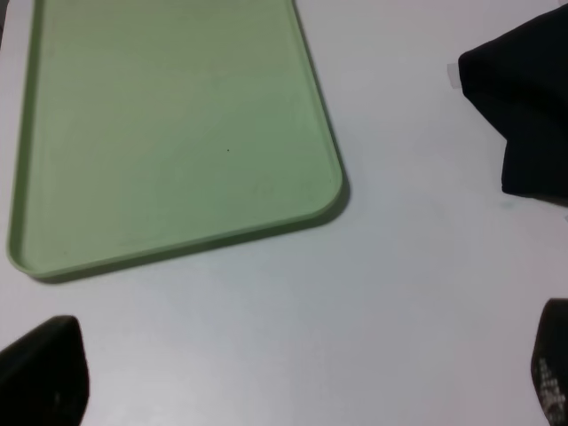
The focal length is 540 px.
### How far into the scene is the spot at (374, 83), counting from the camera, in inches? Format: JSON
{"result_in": 18.4}

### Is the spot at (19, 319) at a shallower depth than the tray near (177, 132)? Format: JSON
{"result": true}

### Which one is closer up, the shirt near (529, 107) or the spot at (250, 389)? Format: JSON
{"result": "spot at (250, 389)"}

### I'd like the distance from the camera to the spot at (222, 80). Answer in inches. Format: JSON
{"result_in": 19.1}

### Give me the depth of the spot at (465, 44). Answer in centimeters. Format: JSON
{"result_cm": 48.0}

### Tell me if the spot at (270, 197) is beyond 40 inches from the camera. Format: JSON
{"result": false}

